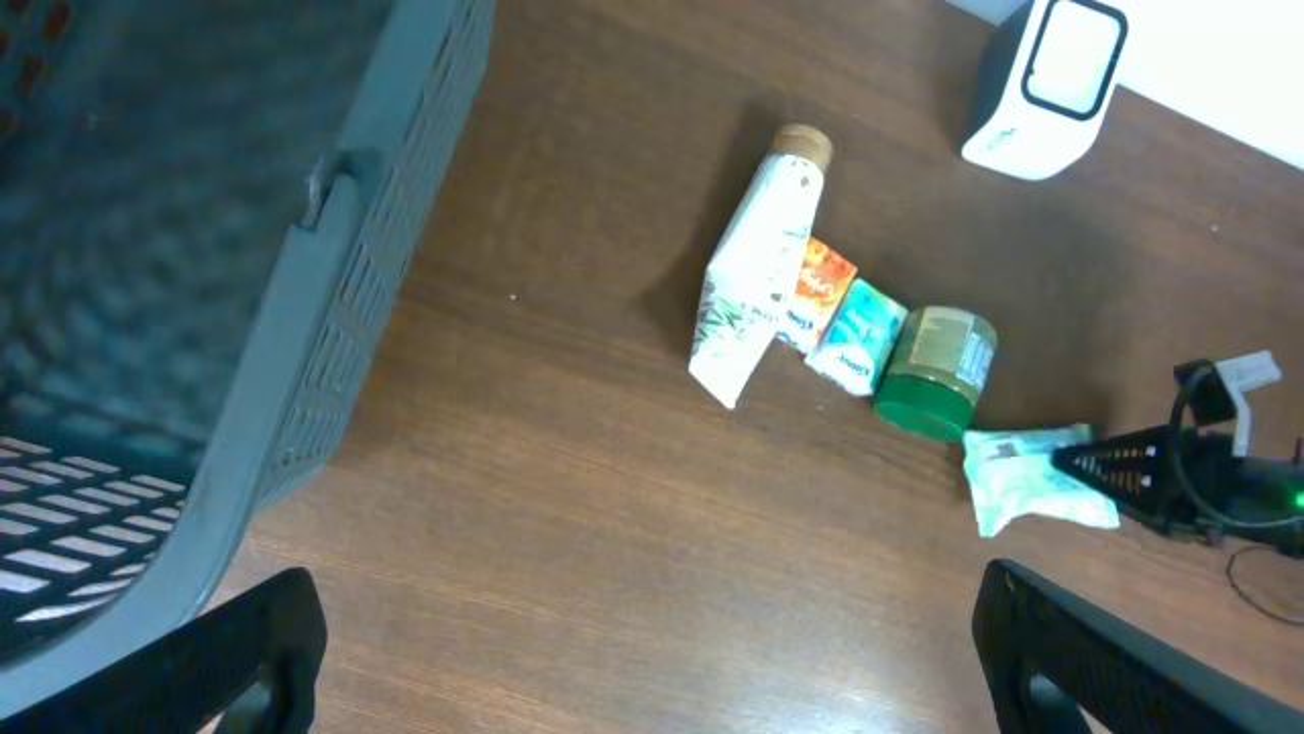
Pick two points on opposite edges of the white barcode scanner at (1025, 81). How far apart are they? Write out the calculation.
Real size ≈ 10.3 cm
Endpoints: (979, 71), (1110, 101)
Size in the image = √((1110 - 979)² + (101 - 71)²) = 134 px
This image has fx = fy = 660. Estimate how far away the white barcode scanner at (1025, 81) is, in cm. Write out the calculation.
Depth = focal length · real size / size in the image = 660 · 10.3 / 134 = 50.7 cm
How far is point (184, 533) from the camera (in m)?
0.178
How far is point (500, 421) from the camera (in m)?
0.458
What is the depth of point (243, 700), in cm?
8.3
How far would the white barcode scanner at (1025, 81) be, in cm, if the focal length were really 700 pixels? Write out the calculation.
Depth = focal length · real size / size in the image = 700 · 10.3 / 134 = 53.8 cm
